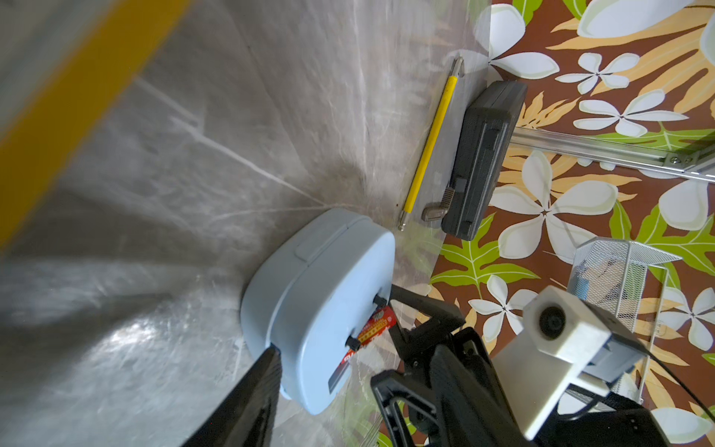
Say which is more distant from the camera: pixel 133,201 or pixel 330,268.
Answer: Pixel 330,268.
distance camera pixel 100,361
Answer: 3.0 inches.
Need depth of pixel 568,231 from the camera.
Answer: 22.5 inches.
